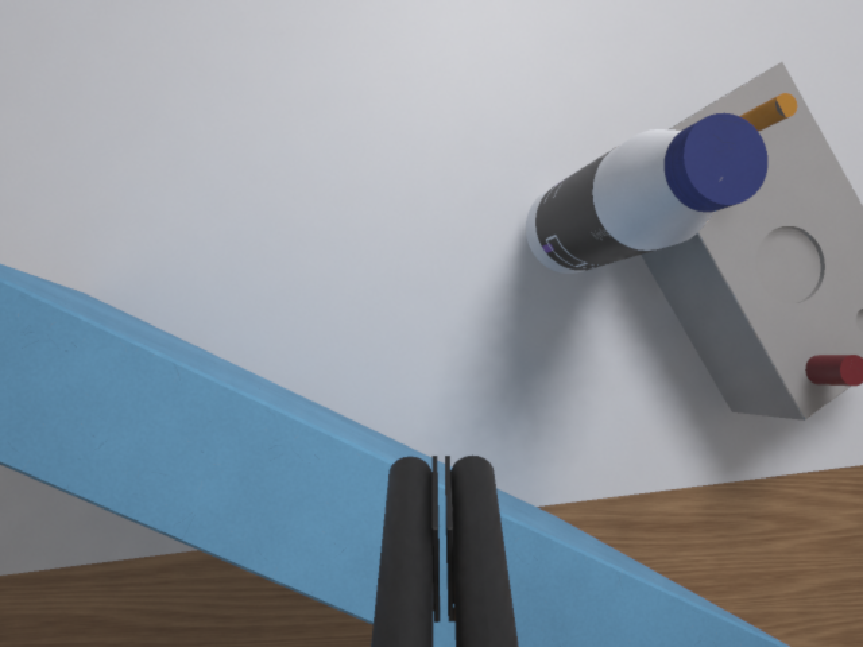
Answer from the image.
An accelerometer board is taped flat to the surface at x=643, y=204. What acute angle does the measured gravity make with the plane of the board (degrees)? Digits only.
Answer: 18
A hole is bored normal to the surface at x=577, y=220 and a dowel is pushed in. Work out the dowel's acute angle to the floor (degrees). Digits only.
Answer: 0
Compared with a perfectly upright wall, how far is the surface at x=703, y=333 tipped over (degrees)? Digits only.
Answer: 0
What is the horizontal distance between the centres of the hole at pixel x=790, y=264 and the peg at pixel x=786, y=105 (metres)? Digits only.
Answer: 0.064
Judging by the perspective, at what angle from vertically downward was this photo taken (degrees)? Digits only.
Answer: 12
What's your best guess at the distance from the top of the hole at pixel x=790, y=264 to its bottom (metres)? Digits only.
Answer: 0.003
